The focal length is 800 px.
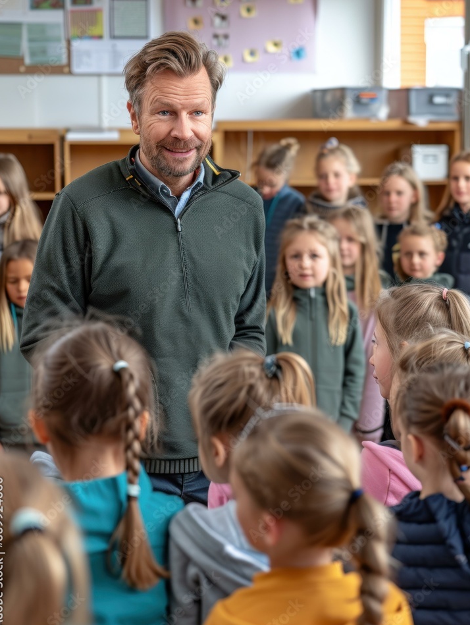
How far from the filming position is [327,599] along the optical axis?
1000mm

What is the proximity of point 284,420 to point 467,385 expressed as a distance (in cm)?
39

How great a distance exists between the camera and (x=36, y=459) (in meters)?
1.40

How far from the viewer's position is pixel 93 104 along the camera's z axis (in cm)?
568

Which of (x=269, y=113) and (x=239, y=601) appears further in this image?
(x=269, y=113)

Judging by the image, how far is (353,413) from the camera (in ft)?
10.0

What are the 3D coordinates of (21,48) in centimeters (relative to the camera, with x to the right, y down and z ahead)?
(-148, -183, 556)

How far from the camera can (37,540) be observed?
91 centimetres

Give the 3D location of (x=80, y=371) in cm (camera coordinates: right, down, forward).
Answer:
(-24, 9, 123)

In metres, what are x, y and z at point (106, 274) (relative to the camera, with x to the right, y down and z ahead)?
(-0.26, -0.08, 1.61)

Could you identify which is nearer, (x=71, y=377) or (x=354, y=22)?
(x=71, y=377)

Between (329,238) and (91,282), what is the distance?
1660 mm

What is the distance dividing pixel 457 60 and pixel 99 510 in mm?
5137

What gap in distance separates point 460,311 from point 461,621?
766 mm

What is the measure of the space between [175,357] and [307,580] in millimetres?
701

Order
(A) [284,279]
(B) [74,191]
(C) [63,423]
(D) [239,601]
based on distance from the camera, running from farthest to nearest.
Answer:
1. (A) [284,279]
2. (B) [74,191]
3. (C) [63,423]
4. (D) [239,601]

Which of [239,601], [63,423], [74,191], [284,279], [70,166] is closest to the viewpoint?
[239,601]

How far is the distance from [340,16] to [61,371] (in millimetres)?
5238

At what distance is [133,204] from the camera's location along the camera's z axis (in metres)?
1.67

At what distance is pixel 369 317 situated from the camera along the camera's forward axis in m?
3.31

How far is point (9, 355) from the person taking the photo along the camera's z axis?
9.33 ft

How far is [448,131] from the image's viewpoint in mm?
5574

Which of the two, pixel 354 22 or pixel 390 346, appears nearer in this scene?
pixel 390 346
